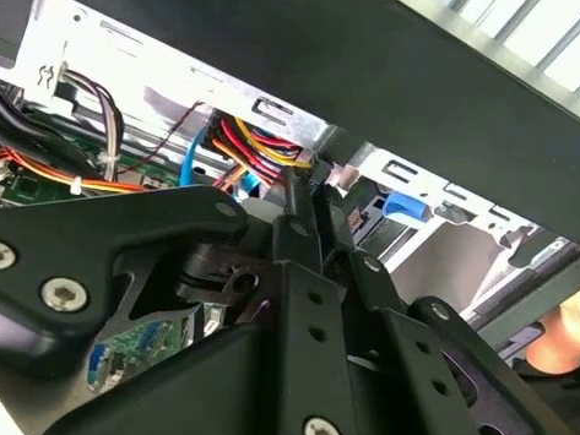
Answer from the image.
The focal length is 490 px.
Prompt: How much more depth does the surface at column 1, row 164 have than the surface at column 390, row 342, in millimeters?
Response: 209 millimetres

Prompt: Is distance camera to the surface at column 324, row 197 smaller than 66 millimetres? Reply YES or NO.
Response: NO

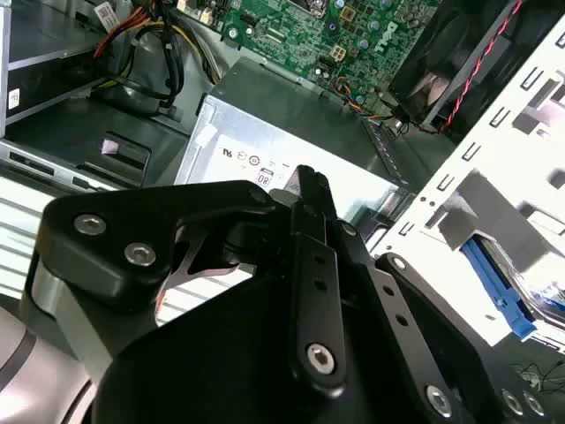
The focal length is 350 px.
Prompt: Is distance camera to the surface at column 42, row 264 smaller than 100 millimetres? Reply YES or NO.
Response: YES

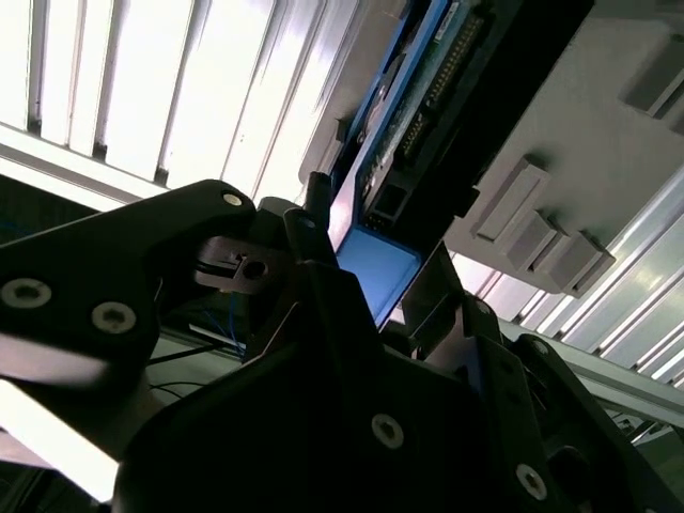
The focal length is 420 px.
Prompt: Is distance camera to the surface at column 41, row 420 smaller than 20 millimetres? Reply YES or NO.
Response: NO

